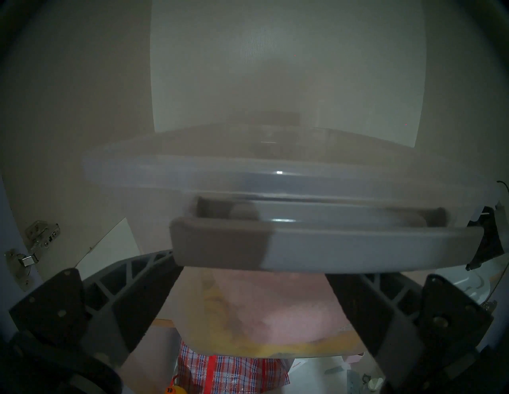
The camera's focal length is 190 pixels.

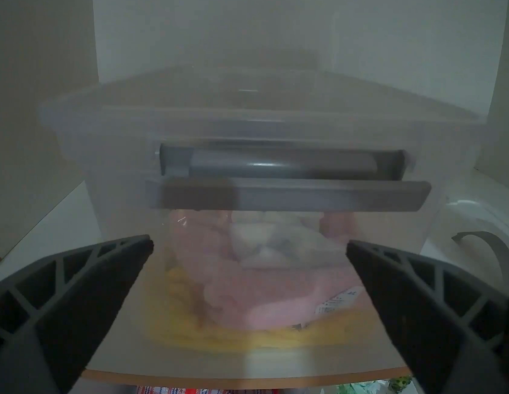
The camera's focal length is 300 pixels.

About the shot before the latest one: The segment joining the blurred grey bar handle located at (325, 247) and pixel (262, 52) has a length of 0.647 m.
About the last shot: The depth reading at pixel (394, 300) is 0.084 m.
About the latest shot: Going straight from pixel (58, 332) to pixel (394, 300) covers 0.088 m.
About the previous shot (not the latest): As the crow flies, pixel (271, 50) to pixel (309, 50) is 0.119 m.
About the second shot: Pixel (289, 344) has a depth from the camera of 0.271 m.
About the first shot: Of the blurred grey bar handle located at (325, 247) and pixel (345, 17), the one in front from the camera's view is the blurred grey bar handle located at (325, 247).
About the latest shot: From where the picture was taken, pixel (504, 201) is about 0.561 m away.
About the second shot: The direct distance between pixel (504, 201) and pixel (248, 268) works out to 0.626 m.
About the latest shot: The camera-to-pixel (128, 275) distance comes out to 0.096 m.
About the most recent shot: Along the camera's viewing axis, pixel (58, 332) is 0.065 m out.
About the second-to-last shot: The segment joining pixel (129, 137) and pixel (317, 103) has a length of 0.563 m.
